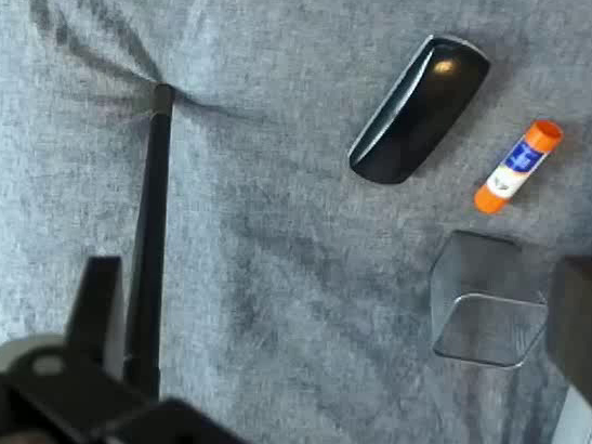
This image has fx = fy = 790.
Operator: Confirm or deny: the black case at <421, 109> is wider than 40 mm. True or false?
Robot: True
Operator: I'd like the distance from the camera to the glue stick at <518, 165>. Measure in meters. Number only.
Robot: 0.743
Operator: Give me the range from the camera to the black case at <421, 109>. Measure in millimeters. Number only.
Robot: 715
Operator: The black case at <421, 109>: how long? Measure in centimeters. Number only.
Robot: 15.5
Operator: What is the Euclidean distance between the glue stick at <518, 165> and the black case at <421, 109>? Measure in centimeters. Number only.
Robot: 11.4
